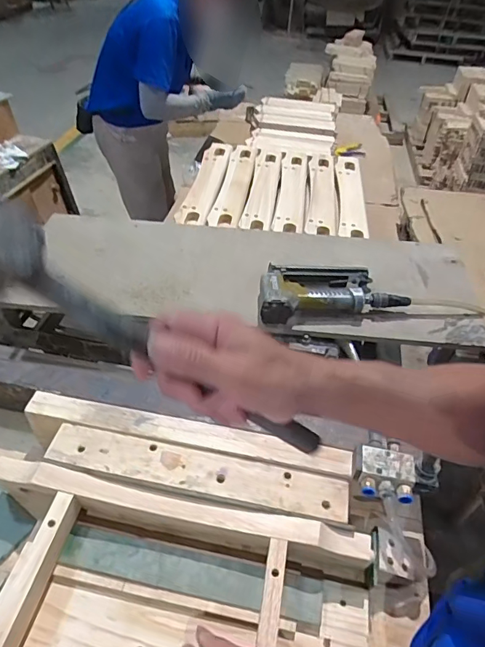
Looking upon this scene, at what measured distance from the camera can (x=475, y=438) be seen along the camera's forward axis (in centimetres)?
38.8

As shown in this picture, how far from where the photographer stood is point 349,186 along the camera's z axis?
1.287 meters

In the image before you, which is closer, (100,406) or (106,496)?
(106,496)

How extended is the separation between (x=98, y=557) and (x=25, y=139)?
2176mm

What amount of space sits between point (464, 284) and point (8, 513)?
83.3cm

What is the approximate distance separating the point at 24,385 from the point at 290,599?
467mm

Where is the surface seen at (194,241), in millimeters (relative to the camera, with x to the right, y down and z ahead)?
(-95, -162, 884)

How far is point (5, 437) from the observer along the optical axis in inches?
27.04

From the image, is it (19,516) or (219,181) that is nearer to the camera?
(19,516)

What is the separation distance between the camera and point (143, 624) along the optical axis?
508 mm

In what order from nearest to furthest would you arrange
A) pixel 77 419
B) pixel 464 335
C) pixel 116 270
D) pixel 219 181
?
pixel 77 419 < pixel 464 335 < pixel 116 270 < pixel 219 181

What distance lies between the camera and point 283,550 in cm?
51.9

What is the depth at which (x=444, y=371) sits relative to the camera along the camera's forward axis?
0.414 metres

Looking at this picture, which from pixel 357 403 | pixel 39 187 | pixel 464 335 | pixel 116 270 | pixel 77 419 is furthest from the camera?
pixel 39 187

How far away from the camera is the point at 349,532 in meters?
0.544

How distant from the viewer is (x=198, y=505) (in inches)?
21.92

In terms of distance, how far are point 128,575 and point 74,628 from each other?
0.075 m

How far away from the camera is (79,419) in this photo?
2.054ft

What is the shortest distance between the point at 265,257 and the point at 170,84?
105.4cm

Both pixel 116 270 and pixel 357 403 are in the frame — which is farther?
pixel 116 270

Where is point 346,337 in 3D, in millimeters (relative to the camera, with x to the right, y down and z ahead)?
(167, 22, 718)

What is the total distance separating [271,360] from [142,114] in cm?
154.2

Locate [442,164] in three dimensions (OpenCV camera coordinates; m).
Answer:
(1.103, -0.872, 2.456)
